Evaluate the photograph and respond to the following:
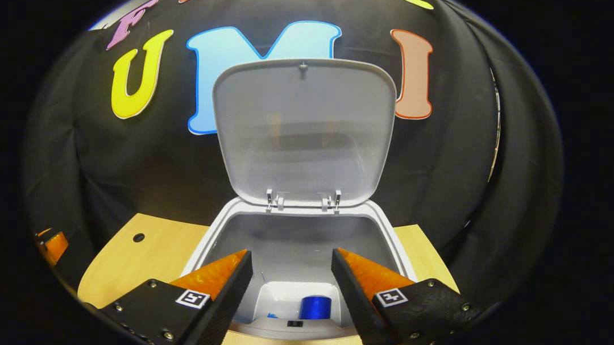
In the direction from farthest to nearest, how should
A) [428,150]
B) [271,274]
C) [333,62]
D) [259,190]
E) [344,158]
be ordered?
[428,150] → [271,274] → [259,190] → [344,158] → [333,62]

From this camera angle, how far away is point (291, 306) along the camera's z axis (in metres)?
0.30

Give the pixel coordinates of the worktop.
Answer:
(125, 264)

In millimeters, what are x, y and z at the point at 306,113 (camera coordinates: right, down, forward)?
(0, -67, 173)

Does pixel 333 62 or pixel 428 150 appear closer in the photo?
pixel 333 62

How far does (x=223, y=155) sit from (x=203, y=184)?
1.006ft

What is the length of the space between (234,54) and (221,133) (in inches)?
10.33

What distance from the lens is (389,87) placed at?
6.03 inches

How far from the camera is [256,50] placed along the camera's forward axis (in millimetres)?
288

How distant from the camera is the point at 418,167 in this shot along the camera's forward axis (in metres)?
0.47

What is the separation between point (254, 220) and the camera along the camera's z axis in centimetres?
23.9

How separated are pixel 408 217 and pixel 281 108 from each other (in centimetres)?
60.8

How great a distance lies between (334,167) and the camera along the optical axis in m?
0.21

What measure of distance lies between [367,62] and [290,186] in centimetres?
35.8

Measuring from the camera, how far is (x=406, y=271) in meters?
0.12

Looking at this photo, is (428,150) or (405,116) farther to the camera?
(428,150)

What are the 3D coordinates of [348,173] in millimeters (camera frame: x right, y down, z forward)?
(50, 1, 214)

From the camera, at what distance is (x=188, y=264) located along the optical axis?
121 mm

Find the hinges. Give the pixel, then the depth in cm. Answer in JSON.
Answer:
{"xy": [326, 203], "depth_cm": 23.6}

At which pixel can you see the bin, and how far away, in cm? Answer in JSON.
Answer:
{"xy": [298, 238], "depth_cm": 27.2}

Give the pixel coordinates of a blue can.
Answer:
[315, 307]
